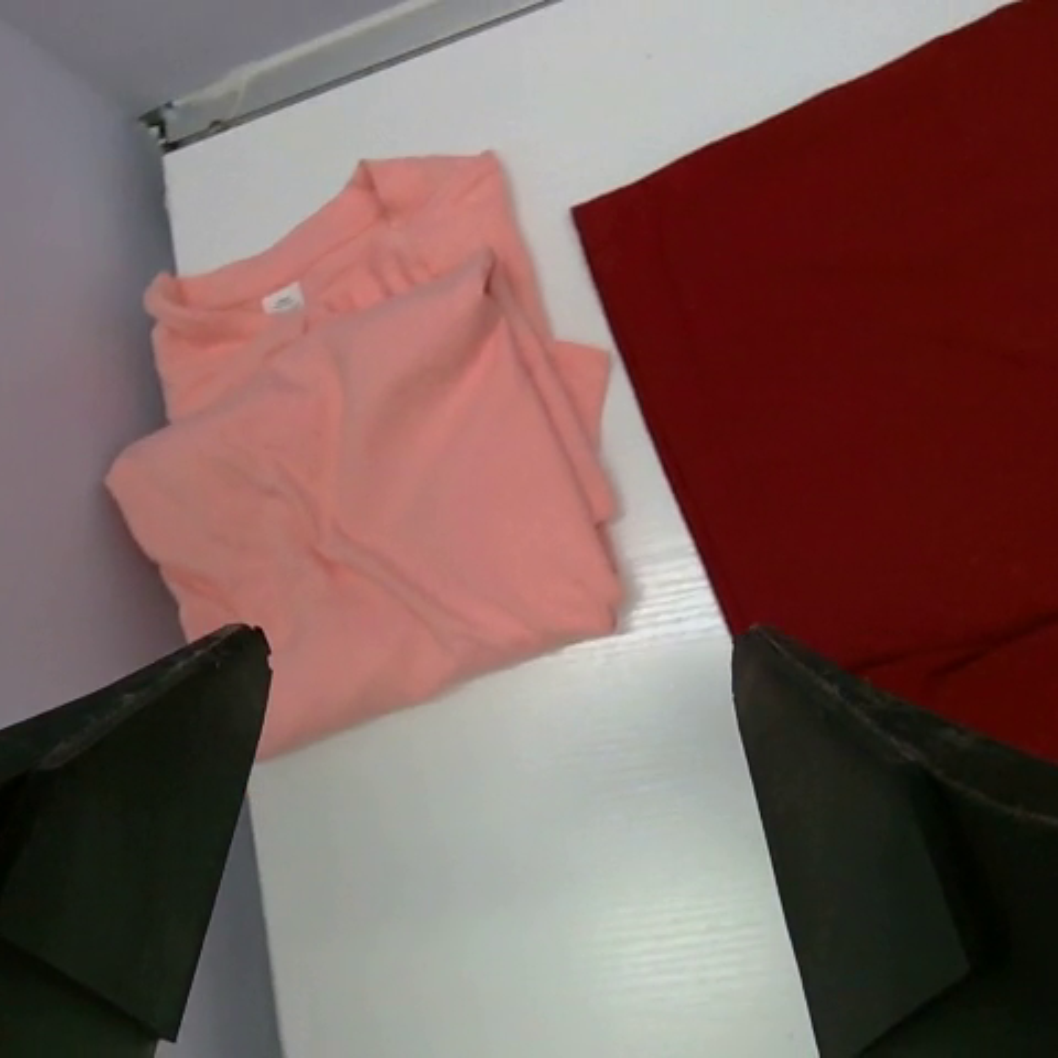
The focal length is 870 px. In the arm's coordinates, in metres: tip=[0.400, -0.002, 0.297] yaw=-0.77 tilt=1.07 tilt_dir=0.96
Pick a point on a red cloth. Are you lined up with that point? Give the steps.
Red cloth: at (920, 309)
Going straight down, the gripper lands at: (683, 659)
Error right in the picture ≈ 0.117 m
Error up in the picture ≈ 0.159 m
Picture right, in the arm's axes = (cos(yaw), sin(yaw)) = (cos(-0.77), sin(-0.77)) = (0.718, -0.696)
Picture up, in the arm's axes = (-sin(yaw), cos(yaw)) = (0.696, 0.718)
Move = error right * picture right + error up * picture up = 0.117 * (0.718, -0.696) + 0.159 * (0.696, 0.718) = (0.195, 0.033) m
New position = tip + move = (0.400, -0.002) + (0.195, 0.033) = (0.595, 0.031) m
Distance to move = sqrt(0.195^2 + 0.033^2) = 0.198 m
Lined up (within 0.02 m)? 0.198 >= 0.02, so no
